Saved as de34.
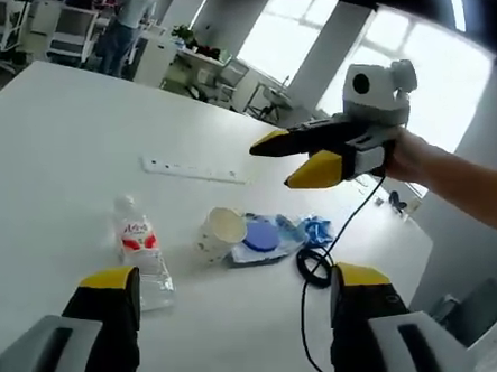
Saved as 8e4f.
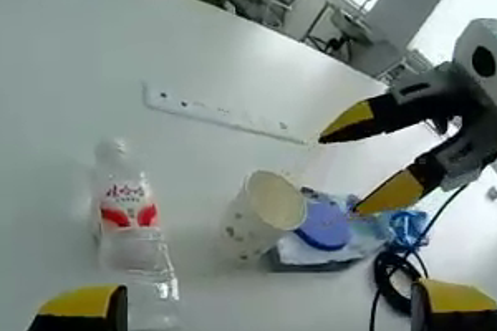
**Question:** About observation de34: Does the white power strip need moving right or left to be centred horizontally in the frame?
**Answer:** Right.

